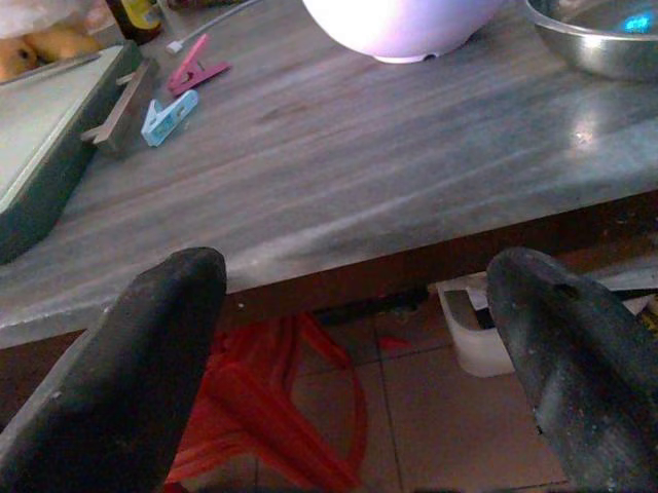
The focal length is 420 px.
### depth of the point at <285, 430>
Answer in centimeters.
52.5 centimeters

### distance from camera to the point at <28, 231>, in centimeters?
22.6 centimeters

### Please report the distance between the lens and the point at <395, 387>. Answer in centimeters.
84.0 centimeters

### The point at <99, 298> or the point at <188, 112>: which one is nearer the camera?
The point at <99, 298>

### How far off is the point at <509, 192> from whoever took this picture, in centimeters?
15.7 centimeters

